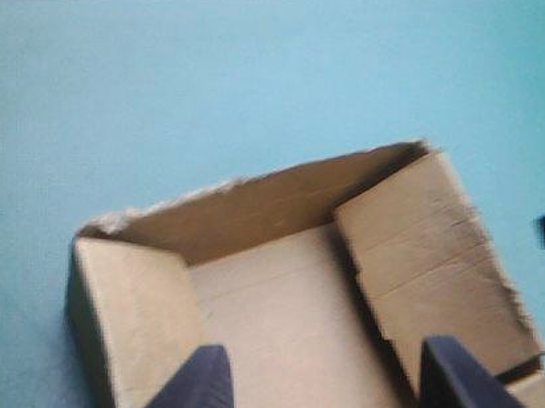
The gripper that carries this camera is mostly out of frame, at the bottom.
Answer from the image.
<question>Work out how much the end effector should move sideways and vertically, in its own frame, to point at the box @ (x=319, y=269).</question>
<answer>0.2 cm to the right, 16.8 cm down</answer>
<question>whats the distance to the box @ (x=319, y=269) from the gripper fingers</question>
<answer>43.8 cm</answer>
